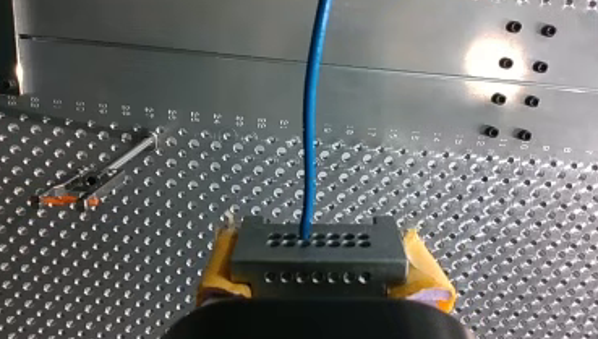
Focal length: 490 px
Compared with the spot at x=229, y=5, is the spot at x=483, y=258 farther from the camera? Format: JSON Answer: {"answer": true}
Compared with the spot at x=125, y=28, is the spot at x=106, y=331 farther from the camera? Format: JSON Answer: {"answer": true}
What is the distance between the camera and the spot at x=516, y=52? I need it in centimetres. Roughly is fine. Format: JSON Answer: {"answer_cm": 42}
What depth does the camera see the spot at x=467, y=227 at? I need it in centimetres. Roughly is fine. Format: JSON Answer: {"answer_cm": 47}
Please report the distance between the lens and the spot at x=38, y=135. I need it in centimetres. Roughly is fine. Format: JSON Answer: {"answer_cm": 45}
